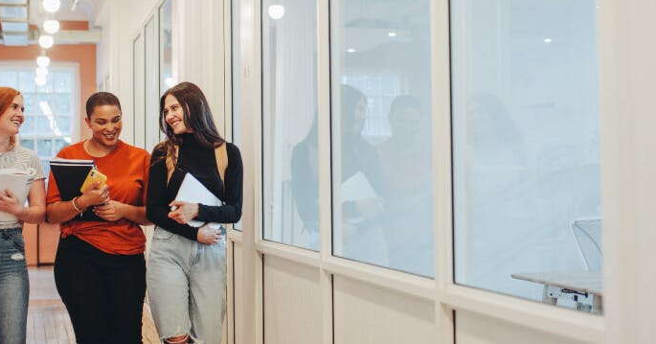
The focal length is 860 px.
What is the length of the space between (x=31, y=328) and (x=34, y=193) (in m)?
3.94

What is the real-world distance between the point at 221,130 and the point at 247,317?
1203mm

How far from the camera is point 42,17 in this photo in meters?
11.9

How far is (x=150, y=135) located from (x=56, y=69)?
7.42 metres

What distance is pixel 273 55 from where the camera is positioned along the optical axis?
3.75 m

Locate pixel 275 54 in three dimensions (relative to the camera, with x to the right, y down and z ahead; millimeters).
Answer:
(-224, -504, 3724)

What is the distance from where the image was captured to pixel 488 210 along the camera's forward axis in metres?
2.06

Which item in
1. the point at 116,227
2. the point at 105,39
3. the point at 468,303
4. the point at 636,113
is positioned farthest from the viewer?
the point at 105,39

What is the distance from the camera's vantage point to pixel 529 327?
1711 millimetres

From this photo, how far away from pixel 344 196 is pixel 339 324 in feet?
1.40

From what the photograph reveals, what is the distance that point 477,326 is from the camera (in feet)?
6.47

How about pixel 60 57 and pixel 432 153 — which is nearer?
pixel 432 153

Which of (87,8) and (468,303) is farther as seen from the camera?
(87,8)

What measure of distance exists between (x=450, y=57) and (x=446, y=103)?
0.40 ft

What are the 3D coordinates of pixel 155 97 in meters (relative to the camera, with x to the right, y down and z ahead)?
(-1.46, -0.63, 7.42)

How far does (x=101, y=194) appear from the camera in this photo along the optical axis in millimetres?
3231

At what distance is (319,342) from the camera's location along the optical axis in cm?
304

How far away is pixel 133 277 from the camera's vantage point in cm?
342

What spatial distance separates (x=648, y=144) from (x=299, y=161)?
2.28 m

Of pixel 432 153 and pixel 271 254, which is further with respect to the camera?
pixel 271 254

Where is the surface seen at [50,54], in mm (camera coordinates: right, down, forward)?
(-4457, -1890, 14146)

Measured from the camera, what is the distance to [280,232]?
12.0ft

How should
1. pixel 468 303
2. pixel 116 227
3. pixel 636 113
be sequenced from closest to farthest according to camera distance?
pixel 636 113
pixel 468 303
pixel 116 227
